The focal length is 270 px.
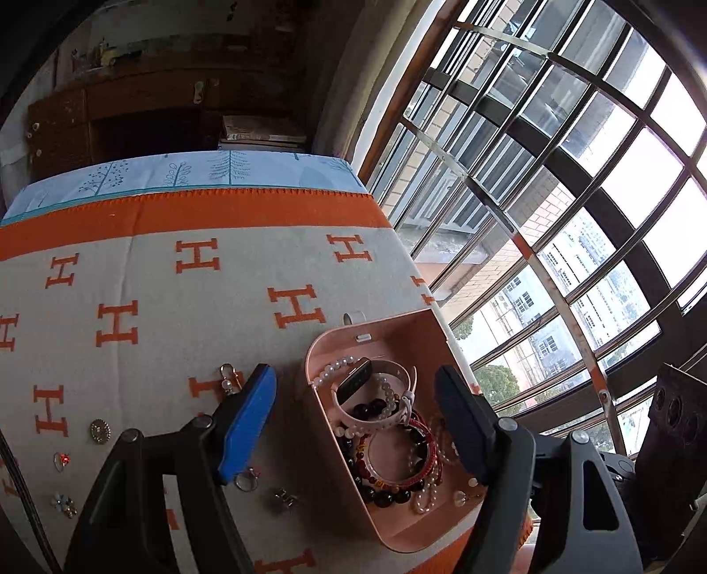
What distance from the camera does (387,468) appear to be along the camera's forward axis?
0.187 meters

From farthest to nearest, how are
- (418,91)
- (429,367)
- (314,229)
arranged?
1. (418,91)
2. (314,229)
3. (429,367)

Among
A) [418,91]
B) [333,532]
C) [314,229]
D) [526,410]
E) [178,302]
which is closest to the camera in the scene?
[333,532]

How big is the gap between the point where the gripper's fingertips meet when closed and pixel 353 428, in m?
0.074

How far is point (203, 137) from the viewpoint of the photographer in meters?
0.784

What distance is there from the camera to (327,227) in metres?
0.333

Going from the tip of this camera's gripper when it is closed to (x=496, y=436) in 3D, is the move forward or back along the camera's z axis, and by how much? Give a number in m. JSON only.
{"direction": "back", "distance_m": 0.061}

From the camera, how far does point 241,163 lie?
0.359 m

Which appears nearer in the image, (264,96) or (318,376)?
(318,376)

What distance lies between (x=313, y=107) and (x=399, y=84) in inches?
11.52

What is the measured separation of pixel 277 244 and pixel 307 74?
0.884 m

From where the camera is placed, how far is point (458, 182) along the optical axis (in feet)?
1.878

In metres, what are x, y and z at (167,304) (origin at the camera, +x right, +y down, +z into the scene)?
(-0.164, 0.005, 0.202)

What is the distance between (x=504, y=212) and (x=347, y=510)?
57.1 cm

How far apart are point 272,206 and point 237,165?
0.118 m

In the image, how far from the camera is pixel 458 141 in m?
0.569

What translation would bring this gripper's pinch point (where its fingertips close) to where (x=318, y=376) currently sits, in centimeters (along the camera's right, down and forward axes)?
(-2.7, 2.8, 8.3)

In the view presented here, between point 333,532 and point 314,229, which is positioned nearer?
point 333,532

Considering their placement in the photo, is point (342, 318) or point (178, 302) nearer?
point (178, 302)

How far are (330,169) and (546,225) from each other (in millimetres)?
423

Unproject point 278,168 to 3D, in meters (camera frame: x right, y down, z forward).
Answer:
(-0.115, -0.207, 0.381)

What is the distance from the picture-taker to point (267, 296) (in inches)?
9.72

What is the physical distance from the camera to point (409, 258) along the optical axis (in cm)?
35.7

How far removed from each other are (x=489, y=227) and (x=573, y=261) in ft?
0.684

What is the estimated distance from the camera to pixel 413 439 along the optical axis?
20.5 cm

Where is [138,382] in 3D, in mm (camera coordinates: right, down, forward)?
(-167, 65, 156)

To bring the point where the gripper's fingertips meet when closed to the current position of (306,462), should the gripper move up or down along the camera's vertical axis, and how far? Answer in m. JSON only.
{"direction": "down", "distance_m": 0.087}
